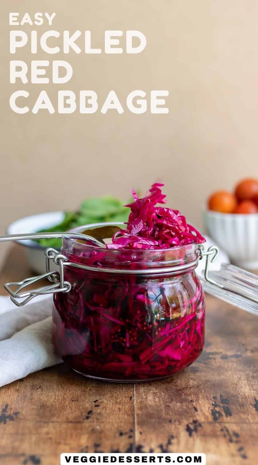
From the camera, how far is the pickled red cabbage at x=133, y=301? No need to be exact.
48 cm.
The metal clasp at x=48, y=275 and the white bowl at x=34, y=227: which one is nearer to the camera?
The metal clasp.
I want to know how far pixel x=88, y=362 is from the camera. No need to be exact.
49 cm.
